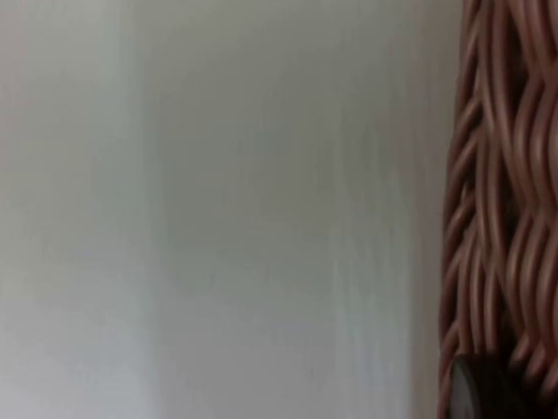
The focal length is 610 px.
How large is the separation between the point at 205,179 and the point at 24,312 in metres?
0.055

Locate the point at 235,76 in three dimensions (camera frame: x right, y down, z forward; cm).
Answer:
(-1.1, -3.5, 16.0)

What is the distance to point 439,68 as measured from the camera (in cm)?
16.6

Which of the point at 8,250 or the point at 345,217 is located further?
the point at 345,217

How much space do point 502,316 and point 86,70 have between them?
0.364 ft

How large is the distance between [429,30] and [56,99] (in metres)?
0.097

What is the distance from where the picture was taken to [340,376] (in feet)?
0.595

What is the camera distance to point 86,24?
14.7 centimetres

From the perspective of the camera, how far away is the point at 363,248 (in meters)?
0.174

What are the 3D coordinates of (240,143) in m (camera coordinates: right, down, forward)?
(-0.010, -0.018, 0.163)

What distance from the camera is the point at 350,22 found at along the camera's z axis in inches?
6.52

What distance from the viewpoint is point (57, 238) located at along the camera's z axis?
0.150m

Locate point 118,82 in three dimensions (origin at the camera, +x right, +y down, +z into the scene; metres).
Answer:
(-0.039, -0.031, 0.151)

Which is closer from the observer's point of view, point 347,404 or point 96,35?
point 96,35

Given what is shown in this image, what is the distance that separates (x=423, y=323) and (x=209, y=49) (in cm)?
9.7

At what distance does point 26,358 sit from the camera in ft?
0.495

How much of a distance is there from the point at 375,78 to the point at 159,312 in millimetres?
85

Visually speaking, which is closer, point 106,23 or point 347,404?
point 106,23

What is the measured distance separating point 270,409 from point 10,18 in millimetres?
121

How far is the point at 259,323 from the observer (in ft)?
0.561

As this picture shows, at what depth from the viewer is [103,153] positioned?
0.497 ft
